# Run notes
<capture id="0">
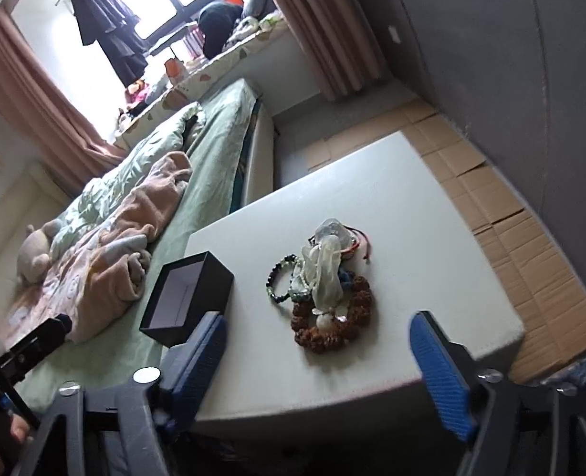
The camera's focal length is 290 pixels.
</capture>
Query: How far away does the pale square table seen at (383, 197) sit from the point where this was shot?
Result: about 35.5 cm
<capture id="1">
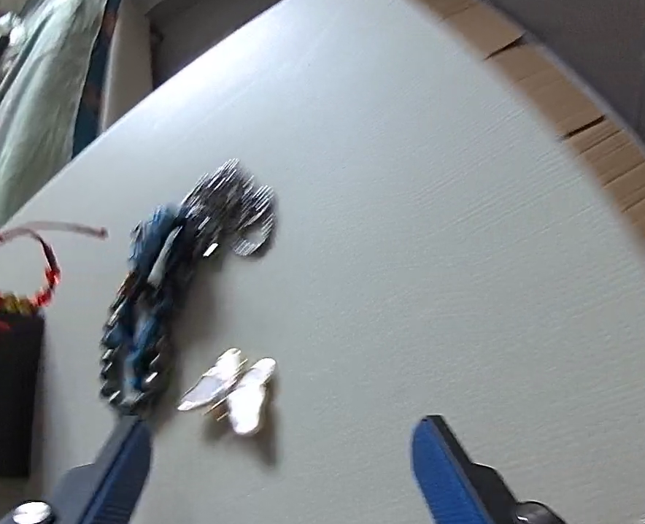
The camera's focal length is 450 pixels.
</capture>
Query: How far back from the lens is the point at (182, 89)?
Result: about 30.0 cm
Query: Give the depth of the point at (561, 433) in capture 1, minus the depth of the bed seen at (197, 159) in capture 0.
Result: -78.8 cm
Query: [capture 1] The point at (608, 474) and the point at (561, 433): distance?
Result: about 2.0 cm
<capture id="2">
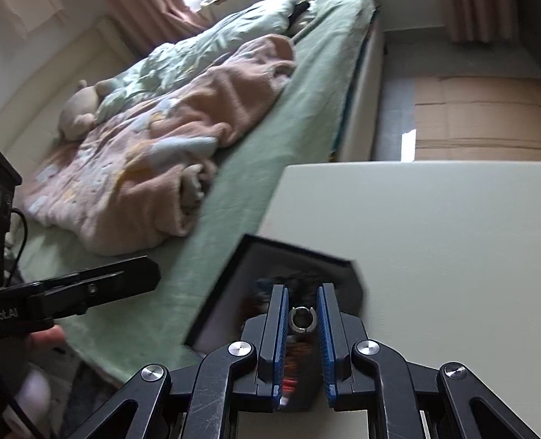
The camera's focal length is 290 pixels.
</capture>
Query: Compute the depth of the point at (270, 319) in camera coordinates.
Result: about 9.7 cm
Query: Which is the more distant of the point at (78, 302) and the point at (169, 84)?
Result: the point at (169, 84)
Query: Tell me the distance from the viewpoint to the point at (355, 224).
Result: about 27.2 cm
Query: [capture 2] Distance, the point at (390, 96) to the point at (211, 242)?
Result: about 108.4 cm
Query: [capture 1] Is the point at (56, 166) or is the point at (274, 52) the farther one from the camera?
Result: the point at (56, 166)
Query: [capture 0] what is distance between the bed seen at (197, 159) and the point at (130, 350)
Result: about 64.5 cm
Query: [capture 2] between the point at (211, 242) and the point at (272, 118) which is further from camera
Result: the point at (272, 118)
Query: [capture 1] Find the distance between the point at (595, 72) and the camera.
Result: about 59.9 cm
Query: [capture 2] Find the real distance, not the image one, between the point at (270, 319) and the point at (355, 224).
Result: about 19.7 cm
